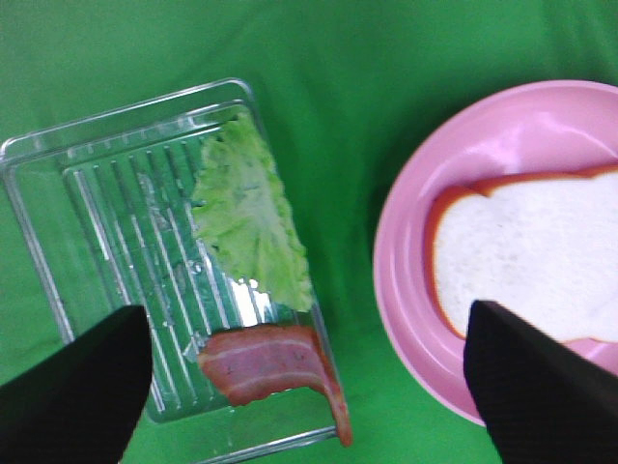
Prompt: wrist view, fingers at the plate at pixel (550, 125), up or down?
Response: up

Prompt: How far are the gripper fingertips from the lettuce (cm)?
Response: 18.0

Prompt: if the hand moves 8 centimetres straight ahead, does it still fall short of the bread
(yes/no)
Response: Yes.

Prompt: Where's the plate relative to the claw, left or right?
Response: right

Prompt: tcp to the plate along the approach axis, how far
Use cm.
Response: 18.2

